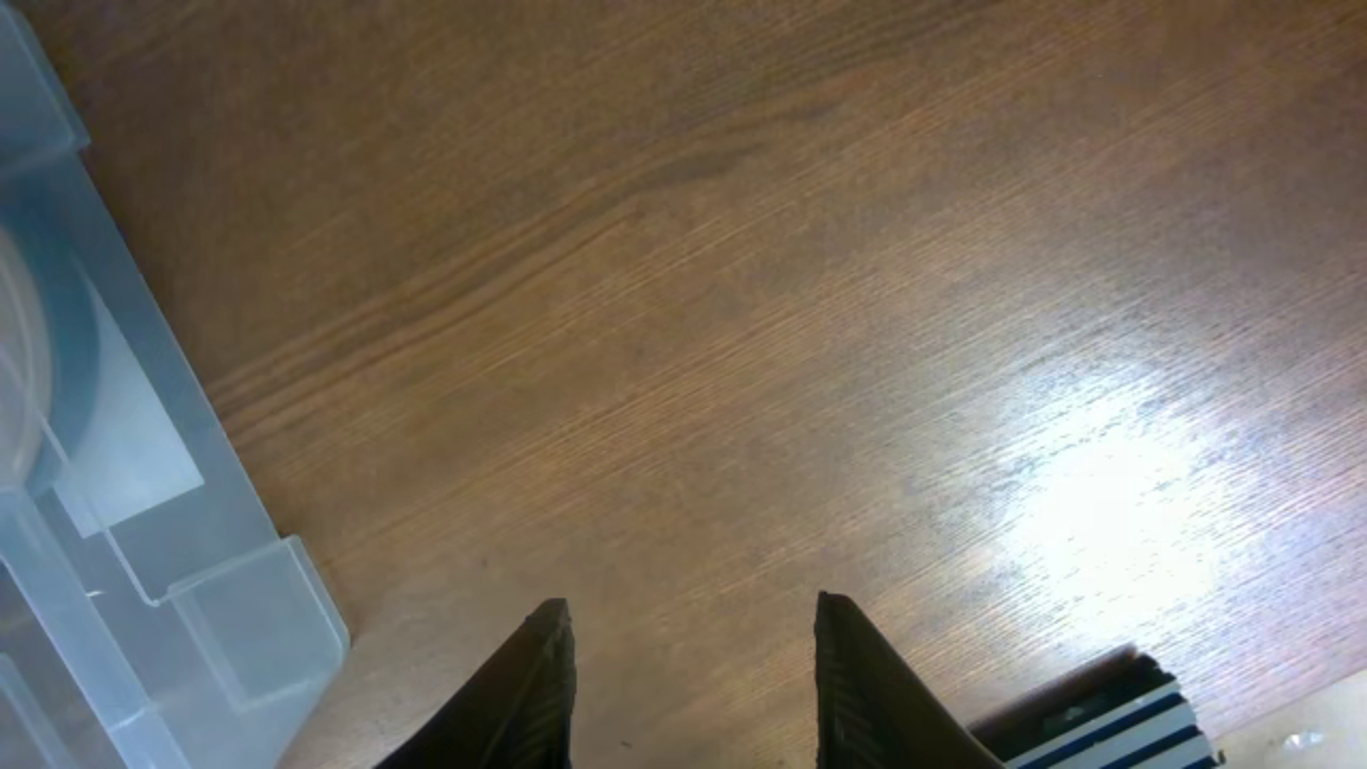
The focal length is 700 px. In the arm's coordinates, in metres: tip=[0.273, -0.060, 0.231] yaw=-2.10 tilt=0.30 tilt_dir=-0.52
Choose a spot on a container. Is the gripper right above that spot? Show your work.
Container: pixel (174, 631)
Where the gripper would land: (681, 391)
Error right in the picture: about -0.259 m
Error up in the picture: about -0.125 m
Picture right, in the arm's axes = (cos(yaw), sin(yaw)) = (cos(-2.10), sin(-2.10)) = (-0.505, -0.863)
Picture up, in the arm's axes = (-sin(yaw), cos(yaw)) = (0.863, -0.505)
Move = error right * picture right + error up * picture up = -0.259 * (-0.505, -0.863) + (-0.125) * (0.863, -0.505) = (0.023, 0.287) m
Goal = tip + move = (0.273, -0.060) + (0.023, 0.287) = (0.296, 0.227) m
Distance to move = sqrt(0.023^2 + 0.287^2) = 0.288 m
Lined up (within 0.02 m)? 0.288 >= 0.02, so no
